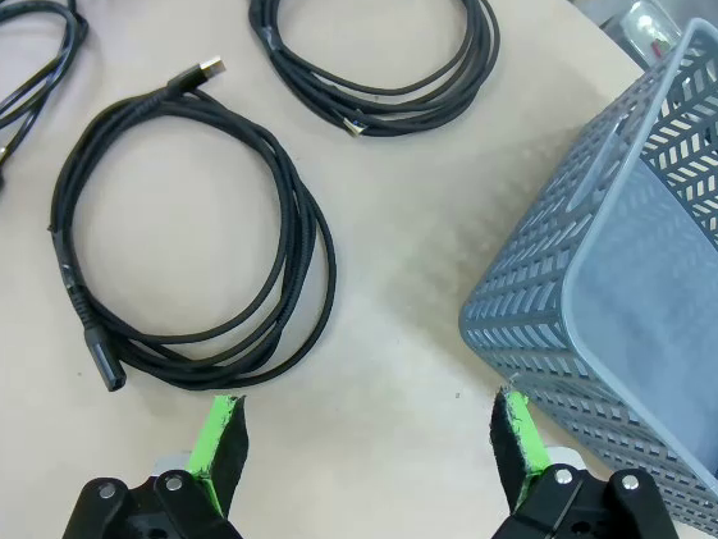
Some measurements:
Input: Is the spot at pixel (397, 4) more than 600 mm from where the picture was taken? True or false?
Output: False.
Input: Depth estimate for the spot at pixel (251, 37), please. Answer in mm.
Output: Its depth is about 272 mm.
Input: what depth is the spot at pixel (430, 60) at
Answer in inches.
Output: 11.4 in from the camera.
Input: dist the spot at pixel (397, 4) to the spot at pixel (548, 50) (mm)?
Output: That's roughly 121 mm.
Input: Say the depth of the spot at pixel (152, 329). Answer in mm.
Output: About 237 mm from the camera.
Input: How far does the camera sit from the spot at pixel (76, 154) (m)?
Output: The depth is 0.231 m.
